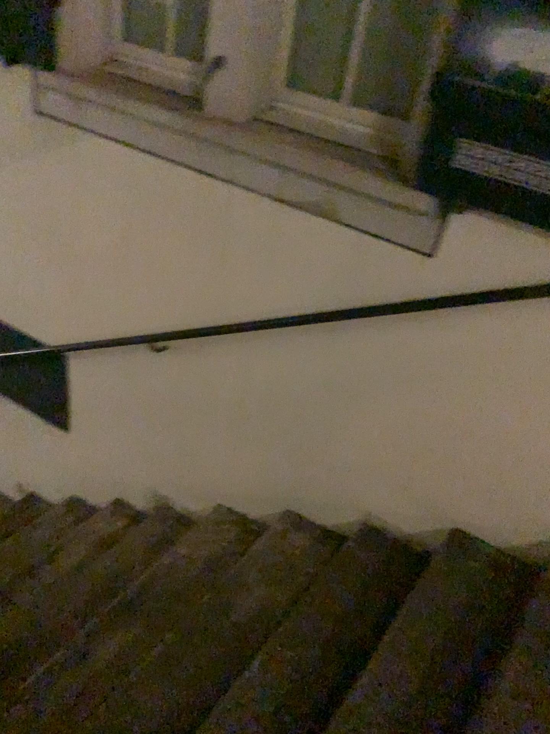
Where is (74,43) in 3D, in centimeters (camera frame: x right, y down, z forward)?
(-68, -107, 206)

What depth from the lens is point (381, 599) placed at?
1946mm

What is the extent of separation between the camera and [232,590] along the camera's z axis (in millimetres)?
2086

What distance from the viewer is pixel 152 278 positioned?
235 cm

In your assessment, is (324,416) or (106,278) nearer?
(324,416)

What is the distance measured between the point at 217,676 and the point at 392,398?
3.30ft

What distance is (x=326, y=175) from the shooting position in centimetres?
175

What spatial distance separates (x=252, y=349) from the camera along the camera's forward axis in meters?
2.25

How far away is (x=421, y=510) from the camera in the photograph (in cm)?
211

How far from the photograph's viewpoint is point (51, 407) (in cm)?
311

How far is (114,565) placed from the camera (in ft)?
8.25

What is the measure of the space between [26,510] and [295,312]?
2069mm

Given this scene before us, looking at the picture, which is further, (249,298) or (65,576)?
(65,576)

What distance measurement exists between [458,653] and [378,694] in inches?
10.5

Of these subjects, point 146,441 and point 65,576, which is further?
point 146,441

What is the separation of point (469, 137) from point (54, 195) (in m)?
1.66

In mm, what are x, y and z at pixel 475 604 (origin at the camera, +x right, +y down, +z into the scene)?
(589, 718, 1774)

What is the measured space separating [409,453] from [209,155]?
46.6 inches

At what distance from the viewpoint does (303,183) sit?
6.04 ft

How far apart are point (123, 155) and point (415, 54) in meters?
1.04

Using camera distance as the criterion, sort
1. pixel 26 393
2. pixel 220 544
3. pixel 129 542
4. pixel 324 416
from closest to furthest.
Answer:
pixel 324 416 → pixel 220 544 → pixel 129 542 → pixel 26 393

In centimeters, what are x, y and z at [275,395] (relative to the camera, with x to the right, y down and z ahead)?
(0, 14, 227)

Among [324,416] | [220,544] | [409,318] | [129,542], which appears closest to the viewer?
[409,318]
